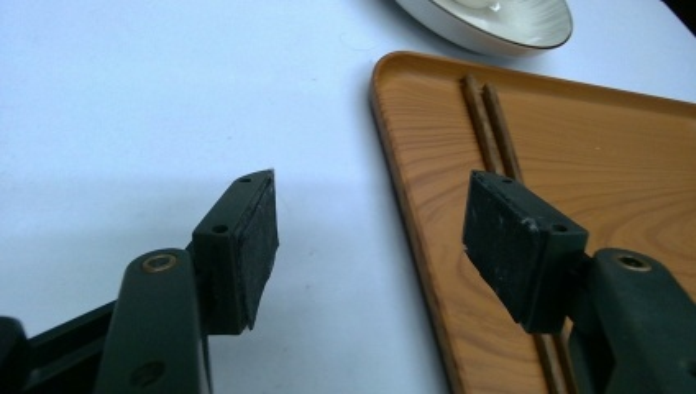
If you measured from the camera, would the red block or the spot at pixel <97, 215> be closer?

Can't see any red block.

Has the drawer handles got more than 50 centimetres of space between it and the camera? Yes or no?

Not in the image.

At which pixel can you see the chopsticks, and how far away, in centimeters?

<493, 130>, 21.1 centimetres

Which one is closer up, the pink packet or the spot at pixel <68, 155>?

No pink packet in view.

